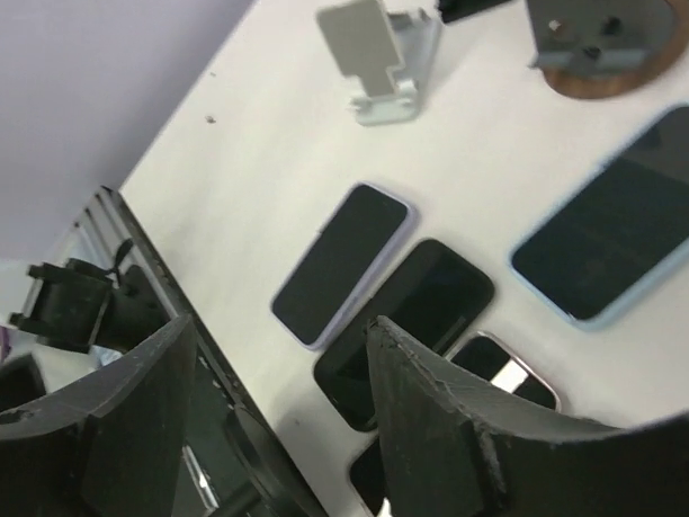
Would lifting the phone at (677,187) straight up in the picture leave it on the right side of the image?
Yes
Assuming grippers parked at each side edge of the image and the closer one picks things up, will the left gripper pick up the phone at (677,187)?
No
